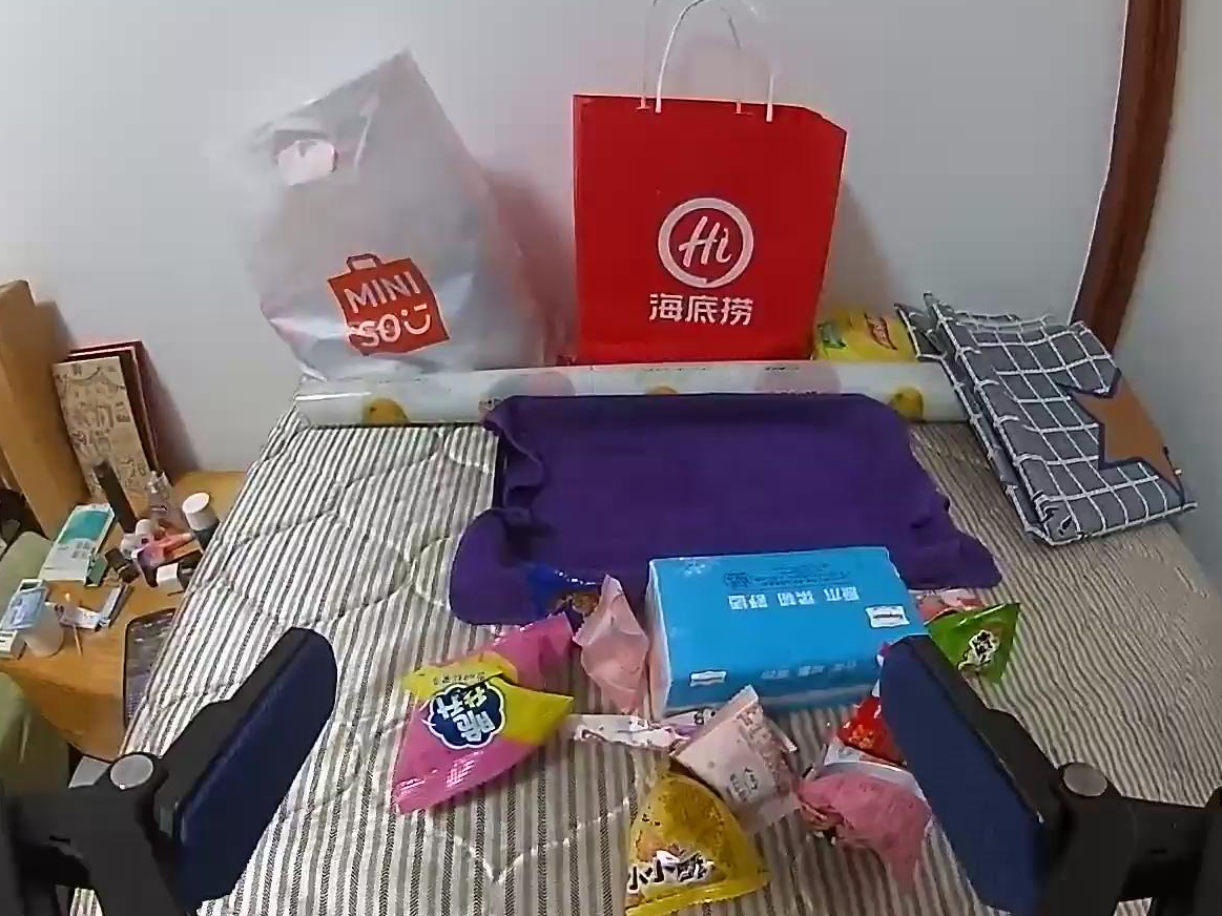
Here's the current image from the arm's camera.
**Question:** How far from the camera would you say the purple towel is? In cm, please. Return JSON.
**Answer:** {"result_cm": 51.4}

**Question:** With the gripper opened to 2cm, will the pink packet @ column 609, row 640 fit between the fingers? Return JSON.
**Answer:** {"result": false}

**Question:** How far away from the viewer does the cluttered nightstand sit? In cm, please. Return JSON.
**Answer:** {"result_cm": 50.3}

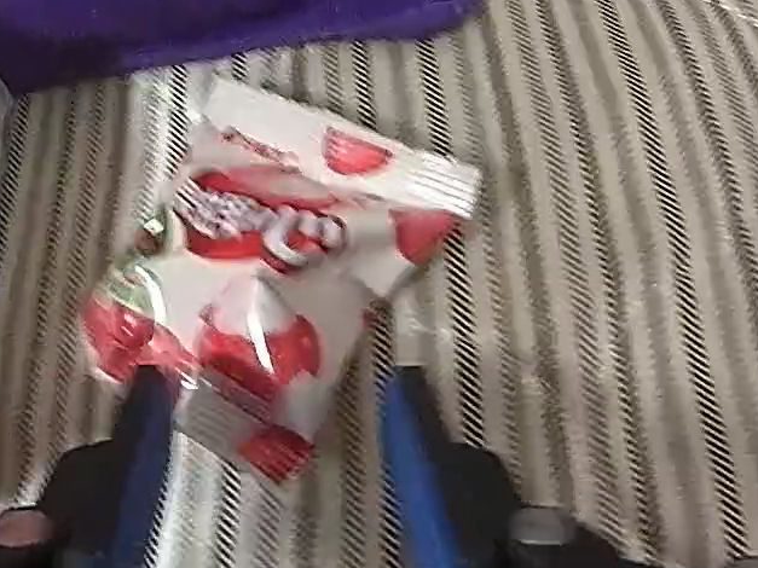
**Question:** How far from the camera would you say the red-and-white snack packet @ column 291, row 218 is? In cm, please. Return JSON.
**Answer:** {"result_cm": 14.8}

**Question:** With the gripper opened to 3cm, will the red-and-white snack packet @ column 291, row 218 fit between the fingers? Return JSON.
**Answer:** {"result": false}

